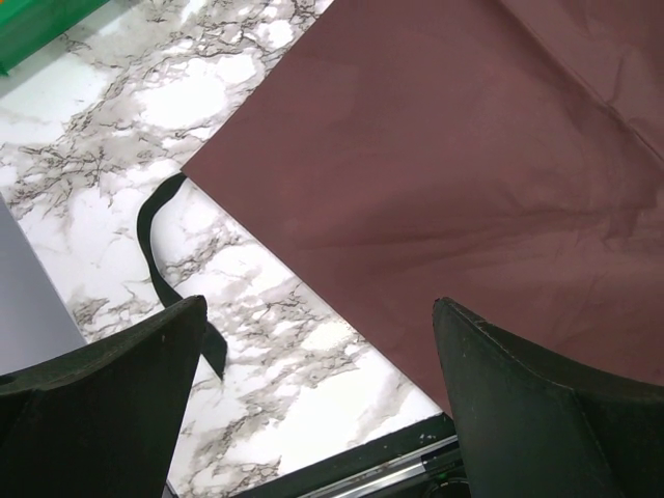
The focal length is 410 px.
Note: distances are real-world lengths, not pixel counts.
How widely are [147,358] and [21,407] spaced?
0.138ft

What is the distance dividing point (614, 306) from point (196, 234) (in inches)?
14.36

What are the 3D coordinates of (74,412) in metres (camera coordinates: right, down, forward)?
(-0.049, 0.030, 0.075)

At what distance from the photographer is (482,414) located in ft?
0.33

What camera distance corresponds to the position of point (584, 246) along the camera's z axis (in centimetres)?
33.5

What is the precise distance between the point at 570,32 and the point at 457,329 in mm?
310

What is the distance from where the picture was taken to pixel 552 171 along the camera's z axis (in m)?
0.33

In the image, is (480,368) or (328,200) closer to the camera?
(480,368)

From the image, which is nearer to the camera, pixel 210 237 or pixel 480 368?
pixel 480 368

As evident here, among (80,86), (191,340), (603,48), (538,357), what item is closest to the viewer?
(538,357)

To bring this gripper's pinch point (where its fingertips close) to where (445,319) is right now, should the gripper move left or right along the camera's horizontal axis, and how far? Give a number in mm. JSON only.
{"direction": "right", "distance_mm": 43}

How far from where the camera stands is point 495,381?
9.3cm

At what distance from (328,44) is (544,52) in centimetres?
17.1

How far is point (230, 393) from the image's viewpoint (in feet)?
1.25

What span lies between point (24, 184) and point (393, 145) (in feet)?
1.09

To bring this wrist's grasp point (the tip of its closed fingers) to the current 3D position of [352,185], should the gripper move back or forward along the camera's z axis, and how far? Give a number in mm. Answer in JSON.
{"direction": "forward", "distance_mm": 193}

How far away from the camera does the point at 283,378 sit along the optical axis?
376mm

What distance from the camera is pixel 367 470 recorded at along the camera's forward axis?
0.39 m

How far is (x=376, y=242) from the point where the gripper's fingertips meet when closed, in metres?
0.20

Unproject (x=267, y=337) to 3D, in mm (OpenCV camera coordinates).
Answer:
(-62, 76, 371)

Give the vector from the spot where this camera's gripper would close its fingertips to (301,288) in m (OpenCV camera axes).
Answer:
(-0.023, 0.012, 0.213)

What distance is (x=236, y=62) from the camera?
336mm

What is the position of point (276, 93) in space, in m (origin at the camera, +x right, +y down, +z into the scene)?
(-0.048, -0.133, 0.336)

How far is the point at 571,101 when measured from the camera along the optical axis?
321 millimetres

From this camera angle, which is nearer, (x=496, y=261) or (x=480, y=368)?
(x=480, y=368)

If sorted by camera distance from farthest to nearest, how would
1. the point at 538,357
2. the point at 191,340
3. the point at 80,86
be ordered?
the point at 80,86 → the point at 191,340 → the point at 538,357

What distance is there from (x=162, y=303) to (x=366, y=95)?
25.5cm
